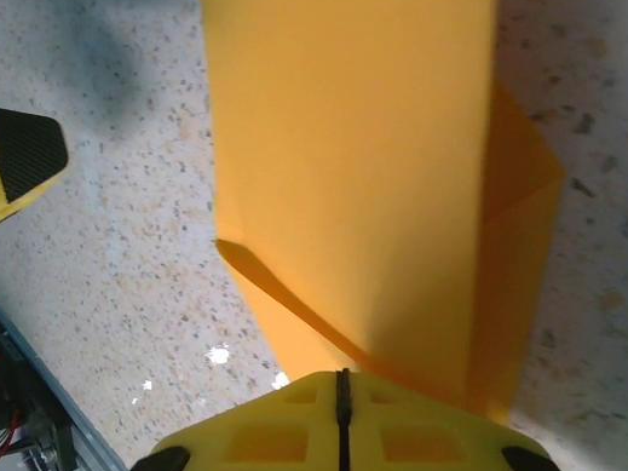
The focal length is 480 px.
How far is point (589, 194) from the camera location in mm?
74

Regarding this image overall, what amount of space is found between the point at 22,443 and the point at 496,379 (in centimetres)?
43.8

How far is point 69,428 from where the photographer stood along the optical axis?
340 millimetres

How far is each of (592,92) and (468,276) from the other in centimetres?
3.4

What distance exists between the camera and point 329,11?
0.085m

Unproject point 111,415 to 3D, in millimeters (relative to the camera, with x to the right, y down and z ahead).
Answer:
(-113, 101, 272)

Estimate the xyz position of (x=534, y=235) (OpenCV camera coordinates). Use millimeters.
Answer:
(38, 0, 80)

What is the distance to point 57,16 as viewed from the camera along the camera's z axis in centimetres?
19.2

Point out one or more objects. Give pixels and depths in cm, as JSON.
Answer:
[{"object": "paper", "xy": [346, 131], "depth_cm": 8.7}]

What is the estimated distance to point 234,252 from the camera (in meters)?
0.144

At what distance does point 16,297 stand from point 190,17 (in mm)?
308

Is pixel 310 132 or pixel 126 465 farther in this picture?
pixel 126 465

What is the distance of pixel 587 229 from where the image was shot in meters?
0.076

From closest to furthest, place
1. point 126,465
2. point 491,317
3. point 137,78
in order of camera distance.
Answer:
point 491,317 → point 137,78 → point 126,465

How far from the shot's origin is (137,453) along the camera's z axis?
10.19 inches

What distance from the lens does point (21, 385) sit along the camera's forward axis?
371mm

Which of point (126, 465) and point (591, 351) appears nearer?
point (591, 351)

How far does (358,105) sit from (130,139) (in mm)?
120
